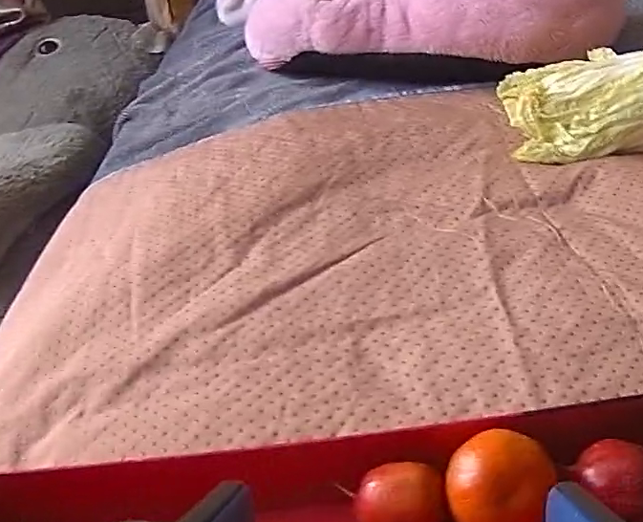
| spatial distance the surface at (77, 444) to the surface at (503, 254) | 9.9 inches |
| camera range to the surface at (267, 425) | 12.2 inches |
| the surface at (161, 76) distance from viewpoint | 31.1 inches |
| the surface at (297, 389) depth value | 12.9 inches |
